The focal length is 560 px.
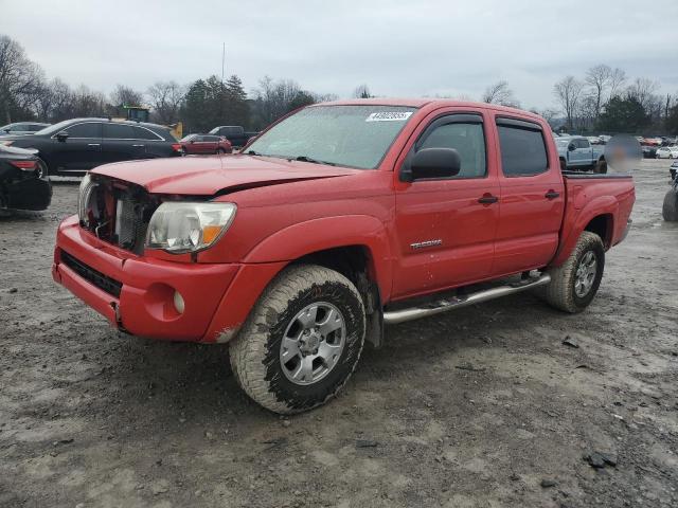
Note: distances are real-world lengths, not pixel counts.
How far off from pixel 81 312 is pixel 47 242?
3180 millimetres

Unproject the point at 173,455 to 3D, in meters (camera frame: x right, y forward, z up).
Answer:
(-0.78, 2.66, -0.95)

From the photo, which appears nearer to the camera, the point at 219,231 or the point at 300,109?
the point at 219,231

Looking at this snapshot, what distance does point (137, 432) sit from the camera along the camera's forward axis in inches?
112

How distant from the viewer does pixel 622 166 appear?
7148 mm

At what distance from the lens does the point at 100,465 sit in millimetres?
2551

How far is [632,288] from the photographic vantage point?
6168 millimetres

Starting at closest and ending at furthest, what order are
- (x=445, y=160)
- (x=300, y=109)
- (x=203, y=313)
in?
(x=203, y=313) < (x=445, y=160) < (x=300, y=109)

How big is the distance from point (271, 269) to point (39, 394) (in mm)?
1573

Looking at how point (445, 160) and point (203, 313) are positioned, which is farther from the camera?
point (445, 160)

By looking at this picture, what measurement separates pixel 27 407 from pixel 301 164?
6.75ft

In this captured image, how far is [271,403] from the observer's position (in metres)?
2.91

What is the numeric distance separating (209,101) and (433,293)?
69991 millimetres

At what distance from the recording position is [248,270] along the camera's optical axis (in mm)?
2713

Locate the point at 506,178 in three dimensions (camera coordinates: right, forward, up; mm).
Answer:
(1241, 4156, 560)

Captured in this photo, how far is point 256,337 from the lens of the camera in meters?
2.79

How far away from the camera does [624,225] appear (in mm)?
5637

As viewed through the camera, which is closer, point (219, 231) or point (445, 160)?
point (219, 231)

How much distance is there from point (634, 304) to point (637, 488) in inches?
134

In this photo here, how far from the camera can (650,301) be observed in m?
5.65

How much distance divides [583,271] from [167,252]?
3895mm

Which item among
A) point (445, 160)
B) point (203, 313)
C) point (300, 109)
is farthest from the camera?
point (300, 109)

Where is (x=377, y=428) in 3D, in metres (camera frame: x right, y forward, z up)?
(0.21, 2.98, -0.92)
